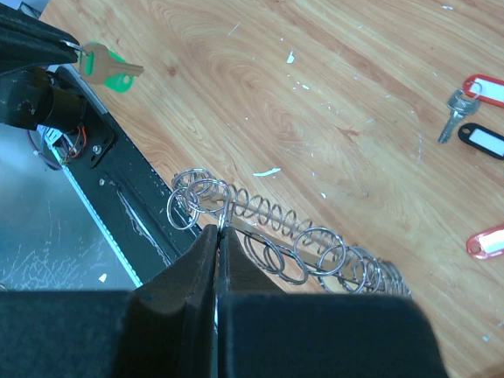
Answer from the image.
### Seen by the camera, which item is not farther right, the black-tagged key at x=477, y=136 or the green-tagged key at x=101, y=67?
the green-tagged key

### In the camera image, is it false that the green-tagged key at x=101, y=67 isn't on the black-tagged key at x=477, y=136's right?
no

